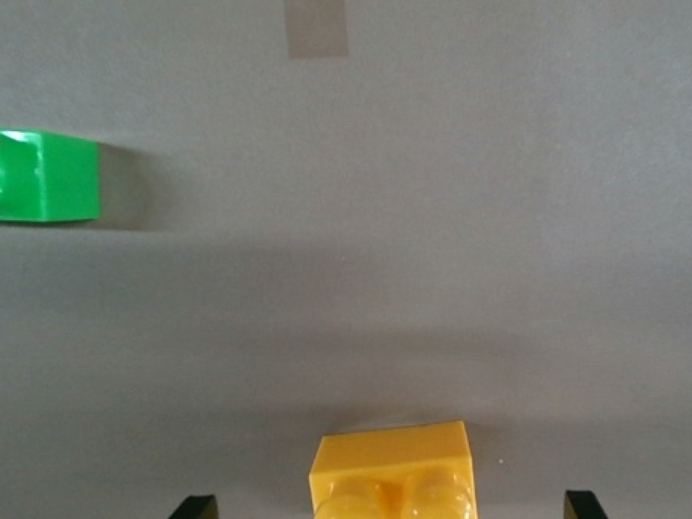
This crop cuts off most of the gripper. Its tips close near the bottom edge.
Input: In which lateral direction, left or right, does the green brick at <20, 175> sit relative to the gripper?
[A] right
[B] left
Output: B
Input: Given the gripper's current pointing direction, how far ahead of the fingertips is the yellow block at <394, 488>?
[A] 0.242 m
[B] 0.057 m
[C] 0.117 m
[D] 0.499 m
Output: B
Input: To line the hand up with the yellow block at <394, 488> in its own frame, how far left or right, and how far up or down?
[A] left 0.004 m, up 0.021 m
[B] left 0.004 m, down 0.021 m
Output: B
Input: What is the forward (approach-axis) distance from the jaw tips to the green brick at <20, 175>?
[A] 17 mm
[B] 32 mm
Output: B
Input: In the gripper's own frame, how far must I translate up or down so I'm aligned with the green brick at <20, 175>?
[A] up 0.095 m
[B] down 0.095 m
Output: A
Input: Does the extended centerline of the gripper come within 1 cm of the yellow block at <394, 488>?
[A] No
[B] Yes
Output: A
